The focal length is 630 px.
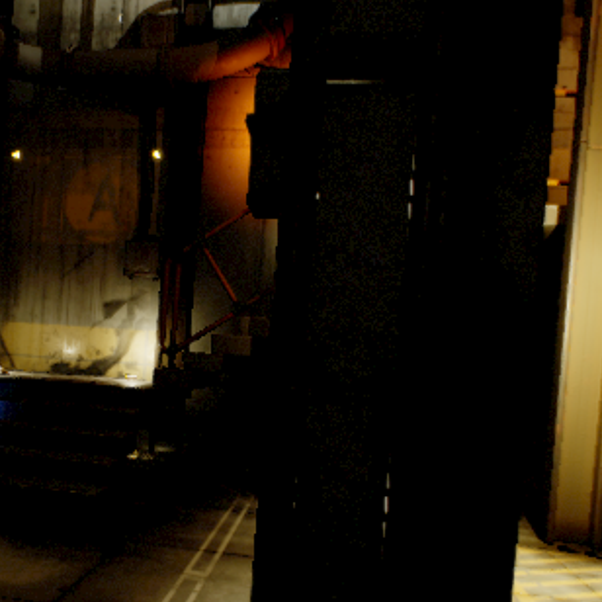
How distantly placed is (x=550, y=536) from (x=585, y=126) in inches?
160

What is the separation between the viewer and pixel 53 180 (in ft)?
33.0

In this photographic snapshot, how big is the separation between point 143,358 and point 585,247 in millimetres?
6148

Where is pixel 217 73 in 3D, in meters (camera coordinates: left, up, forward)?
(1.33, 3.28, 9.54)

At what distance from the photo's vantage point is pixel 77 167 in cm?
1007

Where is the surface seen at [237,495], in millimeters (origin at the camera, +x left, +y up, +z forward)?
(803, -2346, 7245)

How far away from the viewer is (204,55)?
9.37 metres

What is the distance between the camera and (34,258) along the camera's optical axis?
32.6 ft

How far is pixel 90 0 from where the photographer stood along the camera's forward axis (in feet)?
34.0

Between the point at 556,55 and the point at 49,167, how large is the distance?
340 inches

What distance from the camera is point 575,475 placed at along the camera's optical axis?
22.1ft

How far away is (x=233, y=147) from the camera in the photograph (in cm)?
999

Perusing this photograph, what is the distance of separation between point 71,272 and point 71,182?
1.47 metres

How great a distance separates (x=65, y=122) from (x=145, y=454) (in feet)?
18.3

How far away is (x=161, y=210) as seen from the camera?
9930mm

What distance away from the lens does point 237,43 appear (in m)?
9.46

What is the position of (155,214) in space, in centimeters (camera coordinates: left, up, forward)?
(240, 135, 993)
